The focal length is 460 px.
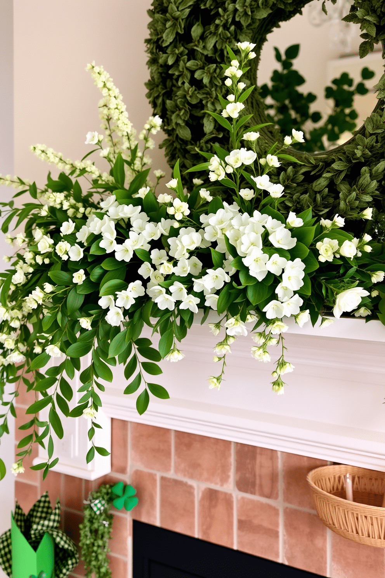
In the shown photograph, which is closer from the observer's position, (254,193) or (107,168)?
(254,193)

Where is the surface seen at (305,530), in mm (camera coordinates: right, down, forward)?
(233, 497, 949)

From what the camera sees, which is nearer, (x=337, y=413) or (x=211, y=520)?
(x=337, y=413)

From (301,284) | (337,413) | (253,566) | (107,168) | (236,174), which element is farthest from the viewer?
(107,168)

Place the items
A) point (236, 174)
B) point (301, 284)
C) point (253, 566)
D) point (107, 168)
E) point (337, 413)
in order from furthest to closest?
point (107, 168)
point (253, 566)
point (337, 413)
point (236, 174)
point (301, 284)

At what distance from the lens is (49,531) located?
1194 millimetres

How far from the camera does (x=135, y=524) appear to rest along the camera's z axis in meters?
1.20

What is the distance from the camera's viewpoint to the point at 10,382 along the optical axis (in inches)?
35.6

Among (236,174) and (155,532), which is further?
(155,532)

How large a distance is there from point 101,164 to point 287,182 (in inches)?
23.5

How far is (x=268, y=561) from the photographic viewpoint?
3.28ft

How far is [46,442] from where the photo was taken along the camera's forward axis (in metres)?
1.22

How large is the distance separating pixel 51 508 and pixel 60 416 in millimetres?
268

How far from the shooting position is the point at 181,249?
0.64m

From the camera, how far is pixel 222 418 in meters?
0.95

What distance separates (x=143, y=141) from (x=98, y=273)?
0.53 meters

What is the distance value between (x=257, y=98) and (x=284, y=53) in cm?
81

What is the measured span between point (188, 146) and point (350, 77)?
121cm

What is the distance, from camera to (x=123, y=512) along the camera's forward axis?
47.5 inches

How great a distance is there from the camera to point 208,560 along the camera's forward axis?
42.5 inches

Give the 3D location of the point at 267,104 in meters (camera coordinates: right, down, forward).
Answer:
(0.27, -0.67, 1.68)

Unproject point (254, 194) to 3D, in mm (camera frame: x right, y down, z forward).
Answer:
(93, -142, 693)

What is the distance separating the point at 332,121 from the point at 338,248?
1273 millimetres
